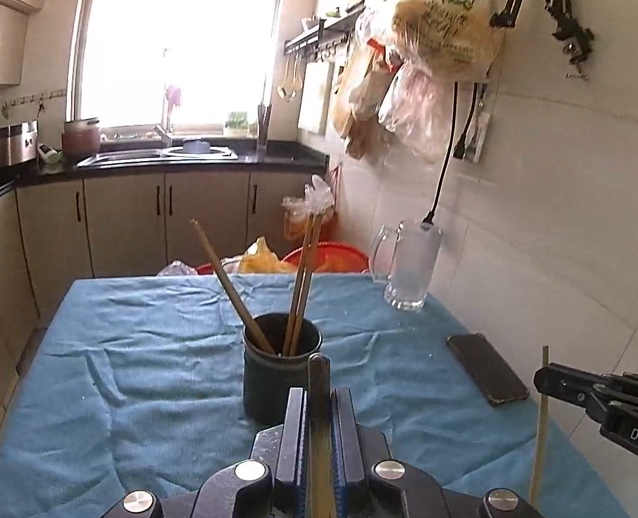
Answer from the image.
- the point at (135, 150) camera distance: 1.680 m
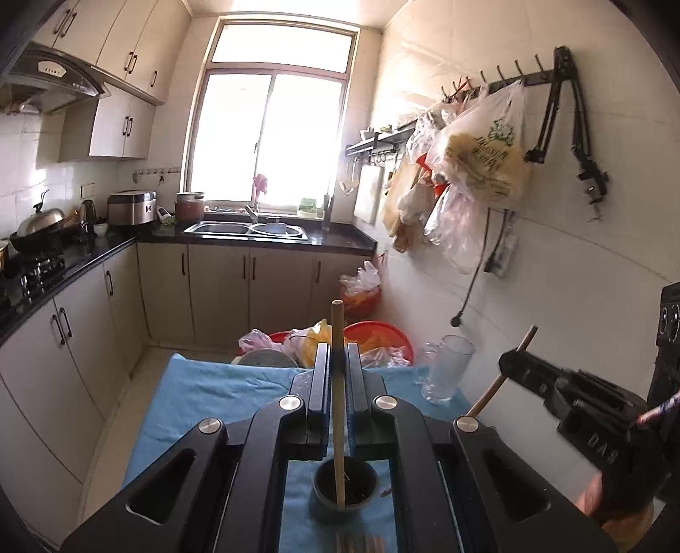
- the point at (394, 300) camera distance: 1.235 m
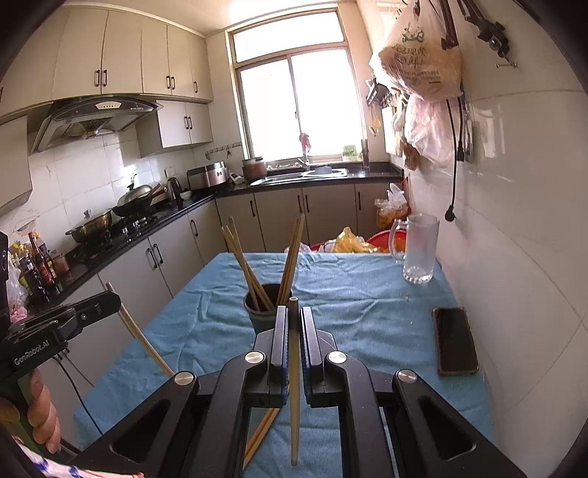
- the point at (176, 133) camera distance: 1.509 m
